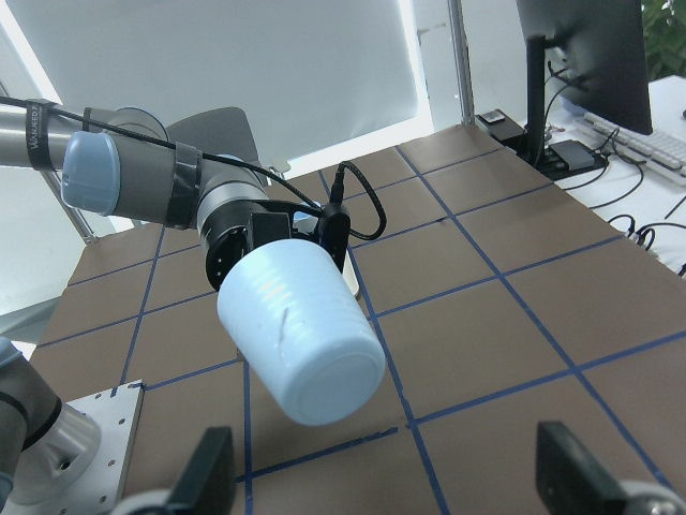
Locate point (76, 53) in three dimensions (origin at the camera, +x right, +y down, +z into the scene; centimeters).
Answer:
(-110.1, -83.8, 203.6)

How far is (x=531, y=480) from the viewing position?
23.06 inches

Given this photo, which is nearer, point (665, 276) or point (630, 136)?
point (665, 276)

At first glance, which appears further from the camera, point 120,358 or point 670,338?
point 120,358

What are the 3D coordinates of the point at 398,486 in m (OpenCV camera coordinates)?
(0.066, 0.285, 0.621)

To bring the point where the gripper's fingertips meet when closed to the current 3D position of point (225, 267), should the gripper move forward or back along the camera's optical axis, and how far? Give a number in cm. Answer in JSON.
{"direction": "forward", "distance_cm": 24.8}

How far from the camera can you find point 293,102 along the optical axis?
2.31m

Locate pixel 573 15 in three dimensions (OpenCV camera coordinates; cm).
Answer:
(48.5, -51.3, 105.3)

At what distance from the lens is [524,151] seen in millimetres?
1323

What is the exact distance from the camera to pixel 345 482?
0.64 metres

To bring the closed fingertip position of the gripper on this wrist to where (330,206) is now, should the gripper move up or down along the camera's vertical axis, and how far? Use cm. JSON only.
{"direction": "up", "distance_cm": 10.4}

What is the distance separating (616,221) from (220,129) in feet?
5.08

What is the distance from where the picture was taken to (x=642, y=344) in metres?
0.70

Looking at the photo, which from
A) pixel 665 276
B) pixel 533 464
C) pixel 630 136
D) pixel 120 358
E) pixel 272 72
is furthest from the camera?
pixel 272 72

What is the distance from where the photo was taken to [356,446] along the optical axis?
683 millimetres

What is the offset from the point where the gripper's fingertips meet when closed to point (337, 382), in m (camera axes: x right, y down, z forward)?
(-0.017, 0.016, 0.136)

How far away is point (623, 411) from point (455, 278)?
365 millimetres

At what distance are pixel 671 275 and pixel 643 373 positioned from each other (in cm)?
22.0

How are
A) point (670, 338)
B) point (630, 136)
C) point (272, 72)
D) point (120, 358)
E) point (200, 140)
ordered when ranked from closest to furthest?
point (670, 338) → point (120, 358) → point (630, 136) → point (200, 140) → point (272, 72)

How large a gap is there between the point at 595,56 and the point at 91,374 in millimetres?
1199

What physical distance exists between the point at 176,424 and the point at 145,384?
0.14 metres

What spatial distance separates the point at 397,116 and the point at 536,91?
1.28 metres

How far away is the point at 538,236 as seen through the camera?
95.9 centimetres

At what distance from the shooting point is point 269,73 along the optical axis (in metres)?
2.22

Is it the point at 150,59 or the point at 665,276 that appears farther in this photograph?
the point at 150,59

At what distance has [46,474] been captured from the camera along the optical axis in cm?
71.9

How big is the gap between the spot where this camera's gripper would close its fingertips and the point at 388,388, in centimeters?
60.8
